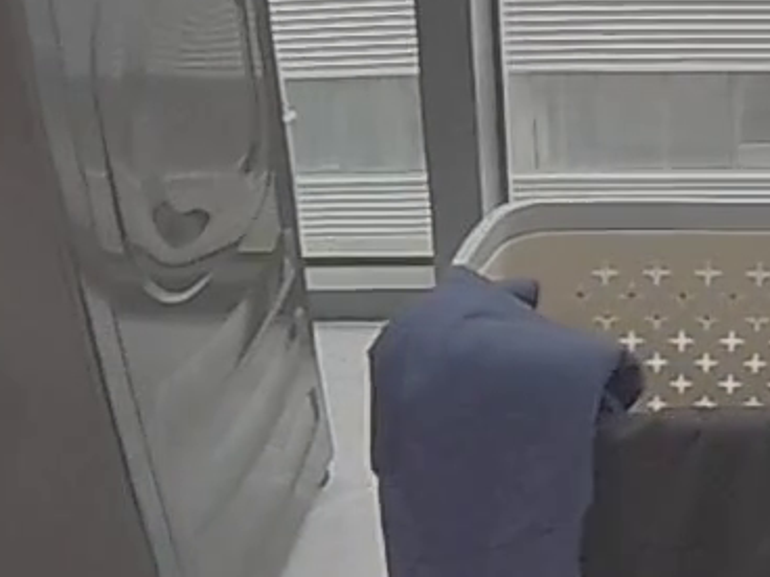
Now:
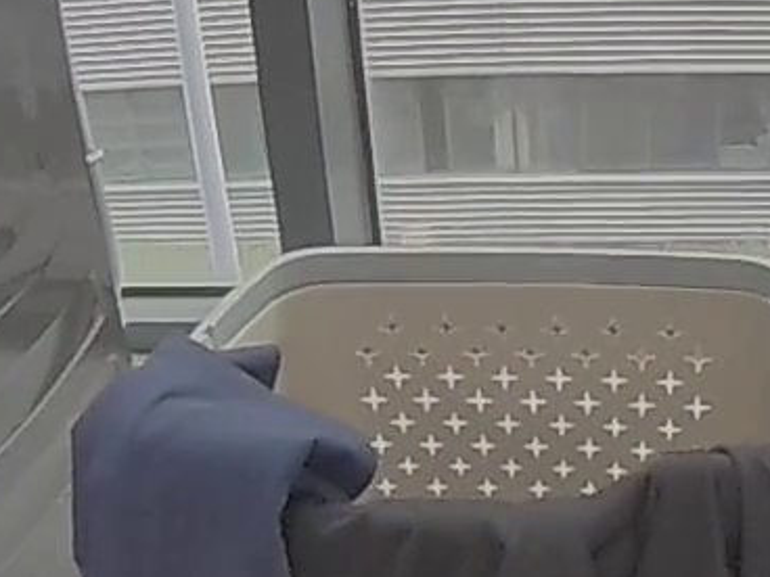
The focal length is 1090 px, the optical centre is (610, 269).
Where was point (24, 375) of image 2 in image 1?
[227, 339]
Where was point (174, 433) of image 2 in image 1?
[486, 347]
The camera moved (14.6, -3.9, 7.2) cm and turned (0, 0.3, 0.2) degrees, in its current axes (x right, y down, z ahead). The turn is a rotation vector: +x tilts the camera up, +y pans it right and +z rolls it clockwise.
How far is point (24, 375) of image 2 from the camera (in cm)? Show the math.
In image 1: (227, 339)
Lens distortion: too large to triangulate
Depth ≈ 77.2 cm
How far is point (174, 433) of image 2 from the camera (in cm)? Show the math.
In image 1: (486, 347)
Lens distortion: too large to triangulate
Depth ≈ 52.2 cm
